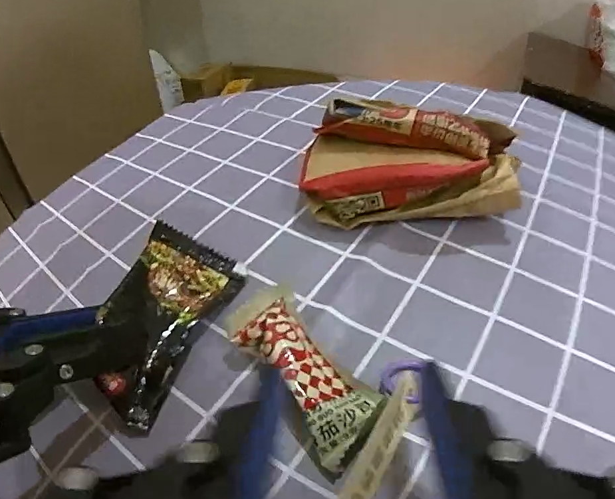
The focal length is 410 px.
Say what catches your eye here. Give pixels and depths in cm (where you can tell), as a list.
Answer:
- small purple ring [401, 379]
- red-and-white checked sauce packet [305, 365]: 14.0 cm

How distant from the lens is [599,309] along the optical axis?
0.159 meters

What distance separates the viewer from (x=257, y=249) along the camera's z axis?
0.678 feet

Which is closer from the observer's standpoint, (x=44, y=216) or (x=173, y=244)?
(x=173, y=244)

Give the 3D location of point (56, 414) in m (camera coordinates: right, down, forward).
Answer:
(-0.114, 0.070, 0.146)

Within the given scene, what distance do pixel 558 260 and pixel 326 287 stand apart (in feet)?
0.400

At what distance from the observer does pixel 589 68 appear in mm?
584

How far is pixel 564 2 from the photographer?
2.207ft

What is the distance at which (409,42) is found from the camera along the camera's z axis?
951 mm

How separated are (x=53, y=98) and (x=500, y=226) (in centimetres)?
84.8

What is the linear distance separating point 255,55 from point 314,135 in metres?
1.078

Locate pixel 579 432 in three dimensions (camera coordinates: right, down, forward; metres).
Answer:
(0.104, 0.071, 0.121)

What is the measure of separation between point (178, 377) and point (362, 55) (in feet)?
3.561

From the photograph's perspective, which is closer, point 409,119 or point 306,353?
point 306,353

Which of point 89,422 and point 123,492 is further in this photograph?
point 89,422

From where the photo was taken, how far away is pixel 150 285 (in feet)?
0.566

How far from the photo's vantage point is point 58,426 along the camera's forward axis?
143mm

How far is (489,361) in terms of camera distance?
0.150 metres
